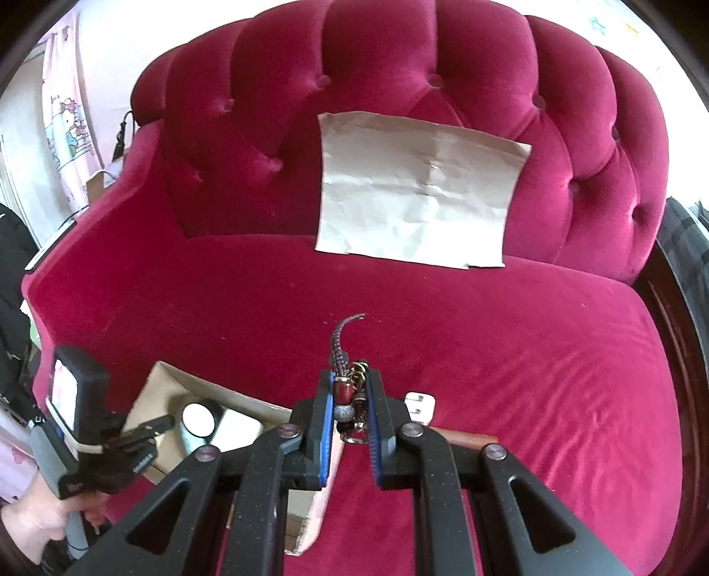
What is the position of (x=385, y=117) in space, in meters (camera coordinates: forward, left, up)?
(0.293, -0.047, 0.248)

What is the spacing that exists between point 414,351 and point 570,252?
0.368 meters

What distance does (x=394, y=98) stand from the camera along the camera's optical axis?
1.042 feet

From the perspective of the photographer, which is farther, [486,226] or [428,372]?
[486,226]

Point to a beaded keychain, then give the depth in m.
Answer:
(347, 398), 0.109 m

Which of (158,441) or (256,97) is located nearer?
(158,441)

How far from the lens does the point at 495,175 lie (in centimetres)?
33.0

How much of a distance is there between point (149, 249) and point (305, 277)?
38.3 cm

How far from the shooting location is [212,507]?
0.159 feet

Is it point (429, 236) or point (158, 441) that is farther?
point (429, 236)

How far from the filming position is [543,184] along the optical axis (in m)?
0.321

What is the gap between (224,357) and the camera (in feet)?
1.036

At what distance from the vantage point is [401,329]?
32.6 centimetres

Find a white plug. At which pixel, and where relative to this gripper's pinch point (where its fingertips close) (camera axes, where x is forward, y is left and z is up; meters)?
(419, 406), offset (0.107, -0.064, -0.058)

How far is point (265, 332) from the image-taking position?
33.9cm

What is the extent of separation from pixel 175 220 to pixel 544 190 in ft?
2.474

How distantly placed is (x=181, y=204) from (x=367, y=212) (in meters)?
0.429

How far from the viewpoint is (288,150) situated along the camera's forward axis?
0.399 metres

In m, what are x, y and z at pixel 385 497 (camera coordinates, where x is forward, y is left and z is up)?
(0.207, -0.033, -0.179)
